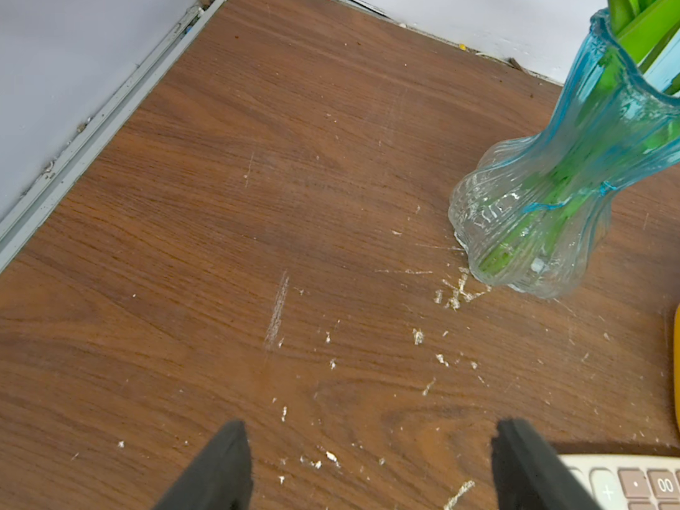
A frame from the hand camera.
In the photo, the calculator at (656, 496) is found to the right of the gripper.
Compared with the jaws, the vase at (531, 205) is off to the right.
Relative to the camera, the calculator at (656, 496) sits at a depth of 26.5 cm.
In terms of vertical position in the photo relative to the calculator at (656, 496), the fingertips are further up.
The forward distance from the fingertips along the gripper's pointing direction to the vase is 18.4 cm.
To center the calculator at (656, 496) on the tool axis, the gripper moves 18.4 cm to the right and 18.6 cm down.
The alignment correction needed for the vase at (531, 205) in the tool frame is 10.9 cm to the right and 3.7 cm down.
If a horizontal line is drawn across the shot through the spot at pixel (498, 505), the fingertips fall above it.
